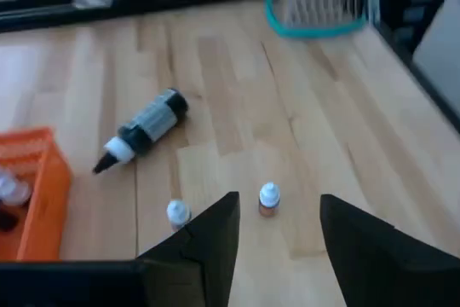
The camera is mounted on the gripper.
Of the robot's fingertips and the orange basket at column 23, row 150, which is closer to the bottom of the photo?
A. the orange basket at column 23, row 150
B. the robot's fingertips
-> B.
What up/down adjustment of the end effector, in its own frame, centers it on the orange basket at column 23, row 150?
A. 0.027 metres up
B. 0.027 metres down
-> B.
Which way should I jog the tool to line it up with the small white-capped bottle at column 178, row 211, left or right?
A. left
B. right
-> A.
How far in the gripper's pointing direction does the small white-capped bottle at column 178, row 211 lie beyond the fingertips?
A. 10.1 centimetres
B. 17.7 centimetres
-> A.
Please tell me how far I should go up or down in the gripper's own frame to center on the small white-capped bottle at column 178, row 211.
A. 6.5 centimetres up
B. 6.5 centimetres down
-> B.
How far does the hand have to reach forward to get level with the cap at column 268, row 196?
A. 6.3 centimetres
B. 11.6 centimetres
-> B.
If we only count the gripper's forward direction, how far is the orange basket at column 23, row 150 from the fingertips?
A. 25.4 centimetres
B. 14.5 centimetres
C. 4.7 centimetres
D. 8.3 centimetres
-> B.
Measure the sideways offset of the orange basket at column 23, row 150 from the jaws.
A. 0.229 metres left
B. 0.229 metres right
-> A.
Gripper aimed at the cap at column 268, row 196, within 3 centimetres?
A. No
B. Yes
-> A.
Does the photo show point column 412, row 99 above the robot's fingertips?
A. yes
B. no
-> A.
